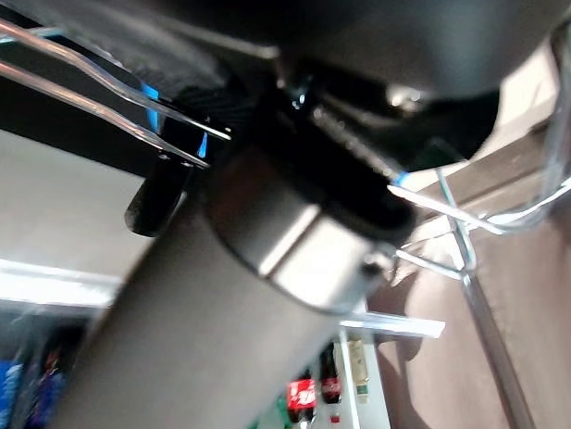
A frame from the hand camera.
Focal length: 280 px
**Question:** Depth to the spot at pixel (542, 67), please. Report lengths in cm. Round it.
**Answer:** 79

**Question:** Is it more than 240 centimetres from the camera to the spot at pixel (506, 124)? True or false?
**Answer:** False.

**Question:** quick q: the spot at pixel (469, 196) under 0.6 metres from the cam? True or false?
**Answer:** False.

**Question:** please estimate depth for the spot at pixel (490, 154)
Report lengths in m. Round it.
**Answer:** 1.03

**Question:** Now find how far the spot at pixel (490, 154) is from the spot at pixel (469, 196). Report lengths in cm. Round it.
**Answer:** 17

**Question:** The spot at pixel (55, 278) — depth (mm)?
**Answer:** 356

